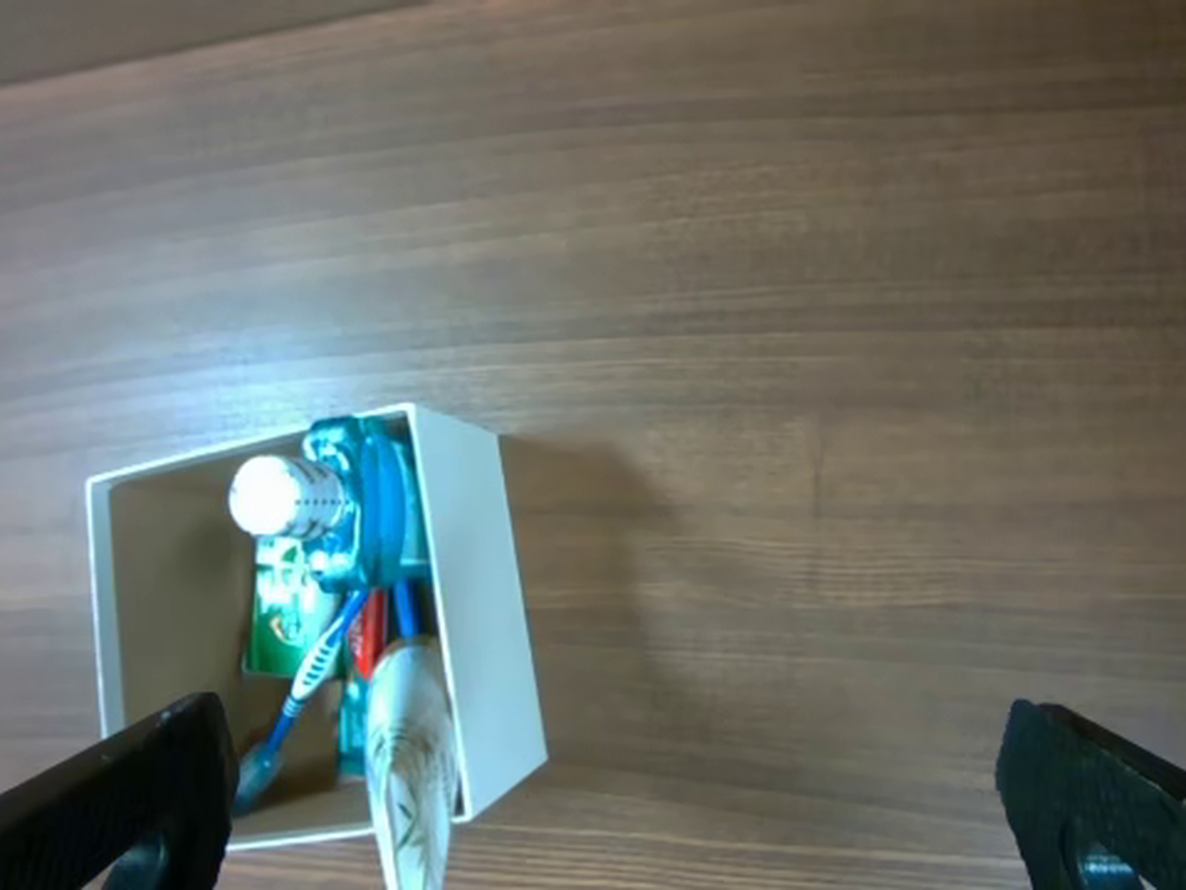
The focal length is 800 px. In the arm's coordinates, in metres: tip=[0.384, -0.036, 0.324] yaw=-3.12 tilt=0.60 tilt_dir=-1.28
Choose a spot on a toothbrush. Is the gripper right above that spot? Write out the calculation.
Toothbrush: at (263, 762)
Spot straight below the gripper: (752, 601)
Gap right in the image ≈ -0.277 m
Gap up in the image ≈ -0.094 m
Image right, in the arm's axes = (cos(yaw), sin(yaw)) = (cos(-3.12), sin(-3.12)) = (-1.000, -0.022)
Image up, in the arm's axes = (-sin(yaw), cos(yaw)) = (0.022, -1.000)
Move = gap right × image right + gap up × image up = -0.277 × (-1.000, -0.022) + (-0.094) × (0.022, -1.000) = (0.275, 0.100) m
Goal = tip + move = (0.384, -0.036) + (0.275, 0.100) = (0.659, 0.064) m
Length of the move = √(0.275² + 0.100²) = 0.293 m
Lined up (within 0.02 m)? 0.293 ≥ 0.02, so no
